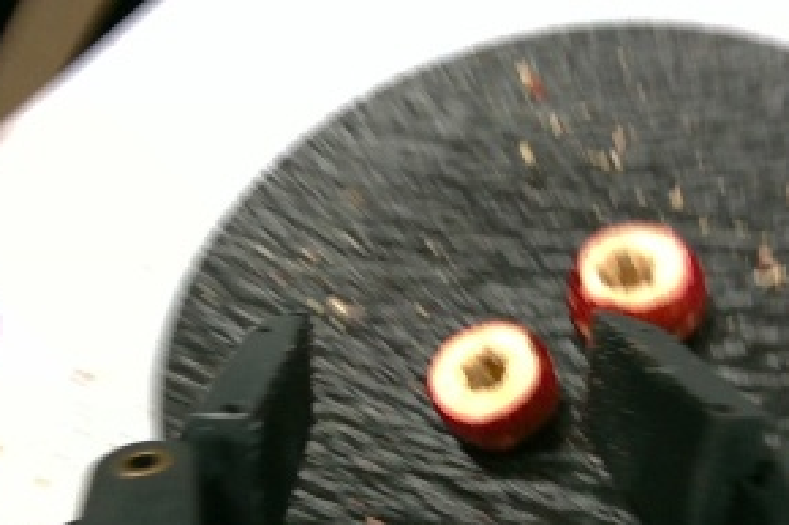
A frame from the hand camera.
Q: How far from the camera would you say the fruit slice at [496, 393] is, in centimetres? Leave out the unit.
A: 13.0
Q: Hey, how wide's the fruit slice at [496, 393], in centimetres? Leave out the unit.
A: 2.8
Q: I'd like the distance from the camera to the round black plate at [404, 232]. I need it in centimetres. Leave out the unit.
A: 19.4
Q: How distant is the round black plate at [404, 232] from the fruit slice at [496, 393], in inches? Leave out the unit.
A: 3.2
